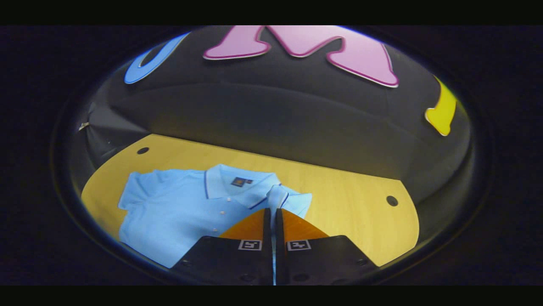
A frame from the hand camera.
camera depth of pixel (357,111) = 24.2 cm
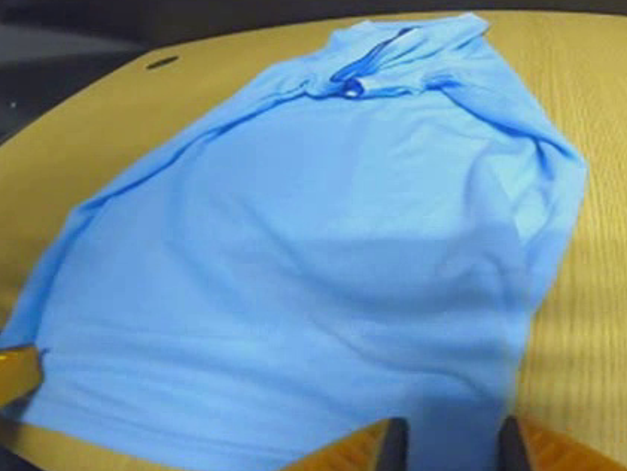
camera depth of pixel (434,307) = 19.7 cm
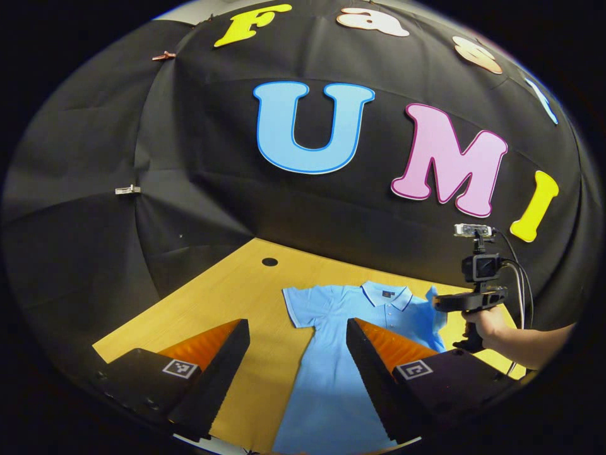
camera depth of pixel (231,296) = 43.7 cm
